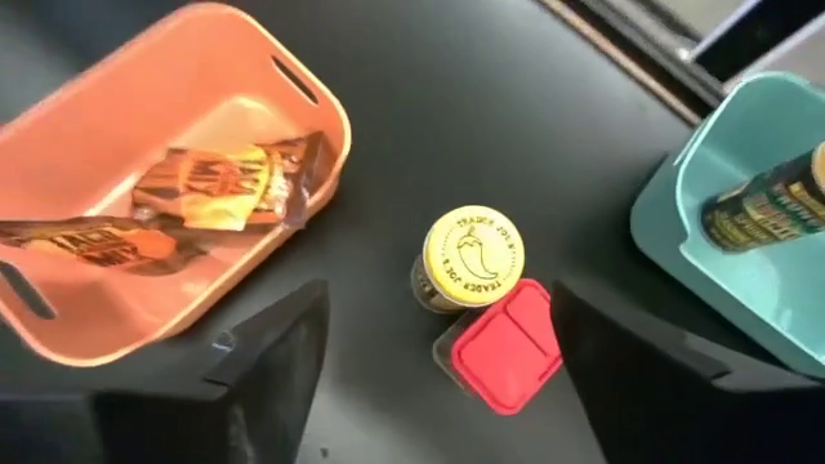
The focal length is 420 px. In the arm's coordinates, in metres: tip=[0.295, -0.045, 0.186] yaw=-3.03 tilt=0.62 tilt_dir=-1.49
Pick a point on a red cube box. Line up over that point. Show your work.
Red cube box: at (507, 347)
Spot straight below the gripper: (420, 324)
Offset right in the image ≈ 0.043 m
Offset up in the image ≈ -0.015 m
Image right, in the arm's axes = (cos(yaw), sin(yaw)) = (cos(-3.03), sin(-3.03)) = (-0.994, -0.111)
Image up, in the arm's axes = (-sin(yaw), cos(yaw)) = (0.111, -0.994)
Move = offset right × image right + offset up × image up = 0.043 × (-0.994, -0.111) + (-0.015) × (0.111, -0.994) = (-0.044, 0.010) m
Goal = tip + move = (0.295, -0.045) + (-0.044, 0.010) = (0.251, -0.035) m
Distance to move = √((-0.044)² + 0.010²) = 0.045 m
Already lined up (within 0.02 m)? 0.045 ≥ 0.02, so no
